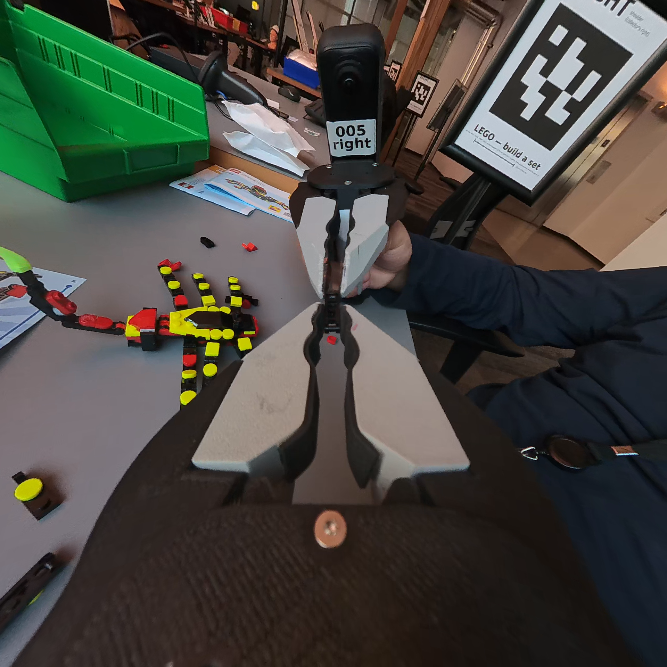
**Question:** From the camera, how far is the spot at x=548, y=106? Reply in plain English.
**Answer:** In this image, the depth of the spot at x=548, y=106 is roughly 52.8 centimeters.

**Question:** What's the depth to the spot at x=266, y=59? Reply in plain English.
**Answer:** The spot at x=266, y=59 has a depth from the camera of 472.1 centimeters.

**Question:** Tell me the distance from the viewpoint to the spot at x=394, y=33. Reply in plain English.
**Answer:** The spot at x=394, y=33 is at a depth of 386.2 centimeters.

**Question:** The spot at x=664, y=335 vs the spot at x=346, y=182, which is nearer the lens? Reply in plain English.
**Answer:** Out of the spot at x=664, y=335 and the spot at x=346, y=182, closest to the camera is the spot at x=346, y=182.

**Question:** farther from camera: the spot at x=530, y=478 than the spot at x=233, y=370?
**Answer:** no

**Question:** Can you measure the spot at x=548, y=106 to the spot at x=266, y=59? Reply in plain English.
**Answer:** The real-world distance between the spot at x=548, y=106 and the spot at x=266, y=59 is approximately 612.8 centimeters.

